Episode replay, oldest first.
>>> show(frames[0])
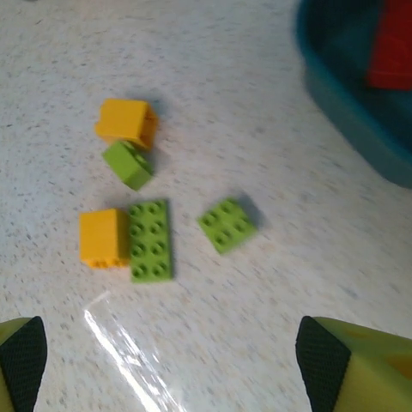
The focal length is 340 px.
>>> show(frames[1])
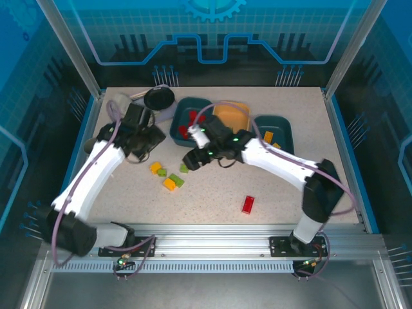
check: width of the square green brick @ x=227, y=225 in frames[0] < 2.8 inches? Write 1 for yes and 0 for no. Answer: 1
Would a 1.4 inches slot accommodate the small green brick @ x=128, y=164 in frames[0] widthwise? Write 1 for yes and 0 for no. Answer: 1
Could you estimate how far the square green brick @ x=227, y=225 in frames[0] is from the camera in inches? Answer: 9 inches
